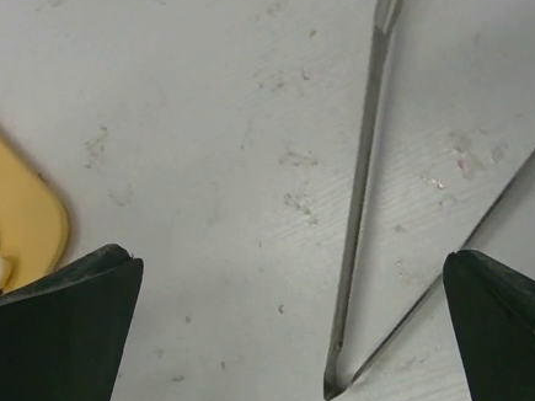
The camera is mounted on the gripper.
<question>Scanning this image left to right, as in English, would you reach the yellow tray near column 11, row 194 after or before the centre? Answer in JSON.</question>
<answer>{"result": "before"}</answer>
<question>Would turning the camera to the right make the yellow tray near column 11, row 194 drift toward the edge of the frame? Answer in JSON.</question>
<answer>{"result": "yes"}</answer>
